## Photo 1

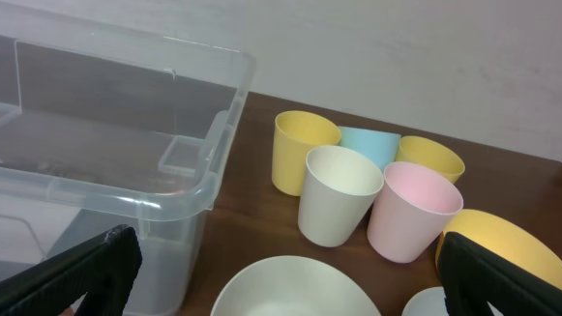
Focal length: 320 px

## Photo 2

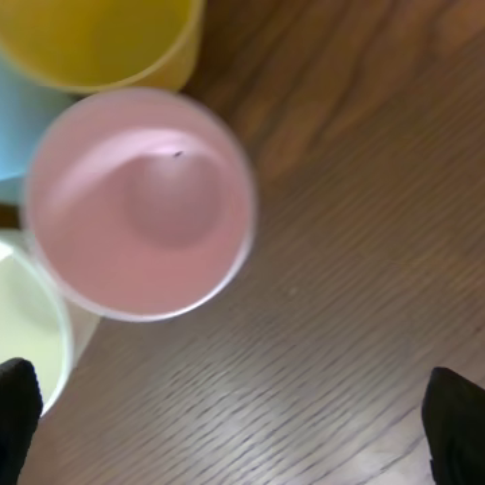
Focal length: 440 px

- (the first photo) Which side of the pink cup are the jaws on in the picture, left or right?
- Left
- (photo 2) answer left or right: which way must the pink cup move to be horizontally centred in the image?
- Right
